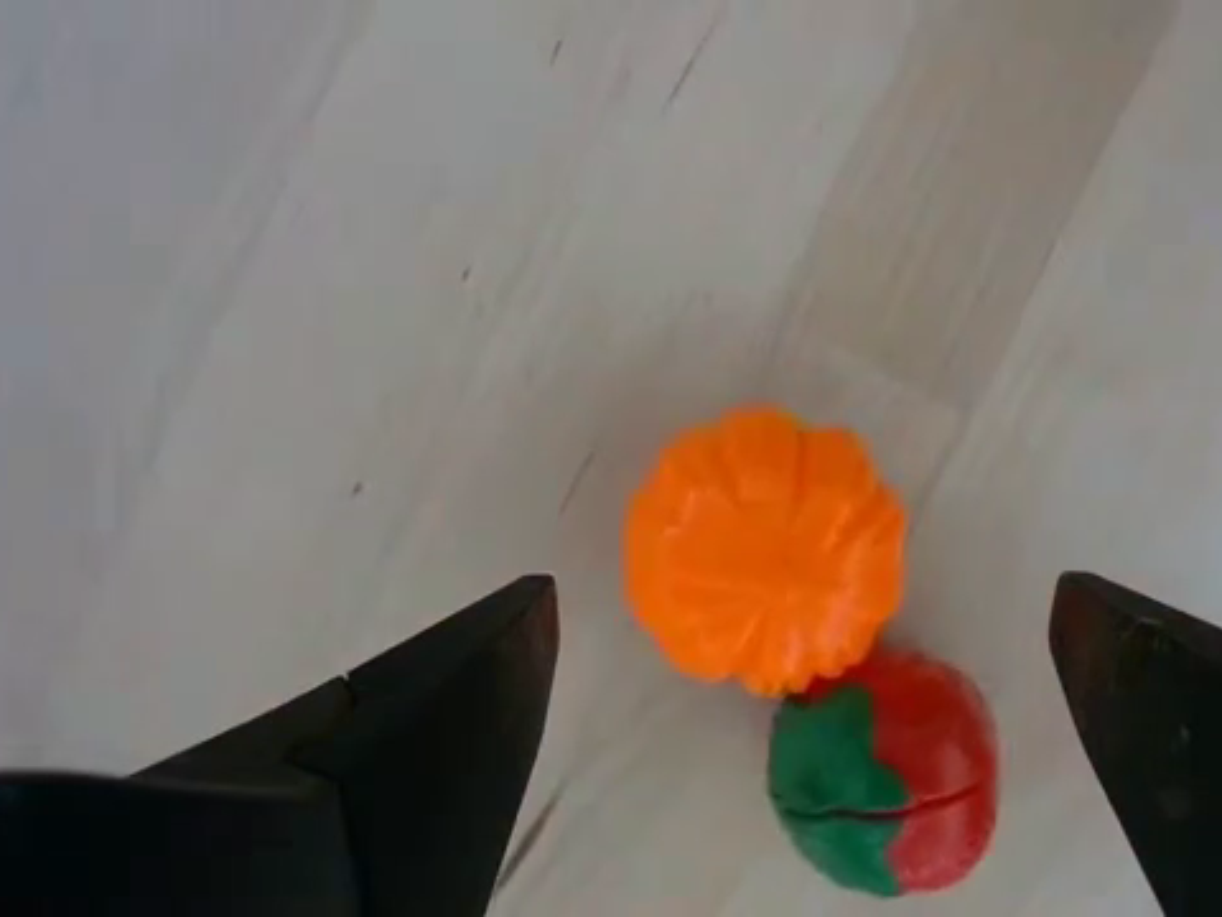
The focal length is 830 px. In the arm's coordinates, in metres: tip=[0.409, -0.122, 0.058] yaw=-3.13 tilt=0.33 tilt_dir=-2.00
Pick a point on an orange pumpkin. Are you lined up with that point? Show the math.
Orange pumpkin: pixel (765, 546)
Going straight down, the gripper lands at: (753, 580)
Error right in the image: about 0.002 m
Error up in the image: about 0.005 m
Image right, in the arm's axes = (cos(yaw), sin(yaw)) = (cos(-3.13), sin(-3.13)) = (-1.000, -0.012)
Image up, in the arm's axes = (-sin(yaw), cos(yaw)) = (0.012, -1.000)
Move = error right * image right + error up * image up = 0.002 * (-1.000, -0.012) + 0.005 * (0.012, -1.000) = (-0.002, -0.005) m
New position = tip + move = (0.409, -0.122) + (-0.002, -0.005) = (0.407, -0.127) m
Length of the move = sqrt((-0.002)^2 + (-0.005)^2) = 0.005 m
Lined up (within 0.02 m)? 0.005 < 0.02, so yes
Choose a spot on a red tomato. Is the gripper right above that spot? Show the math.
Red tomato: pixel (879, 770)
Going straight down, the gripper lands at: (753, 580)
Error right in the image: about 0.021 m
Error up in the image: about -0.030 m
Image right, in the arm's axes = (cos(yaw), sin(yaw)) = (cos(-3.13), sin(-3.13)) = (-1.000, -0.012)
Image up, in the arm's axes = (-sin(yaw), cos(yaw)) = (0.012, -1.000)
Move = error right * image right + error up * image up = 0.021 * (-1.000, -0.012) + (-0.030) * (0.012, -1.000) = (-0.021, 0.030) m
New position = tip + move = (0.409, -0.122) + (-0.021, 0.030) = (0.388, -0.092) m
Length of the move = sqrt((-0.021)^2 + 0.030^2) = 0.037 m
Lined up (within 0.02 m)? 0.037 >= 0.02, so no
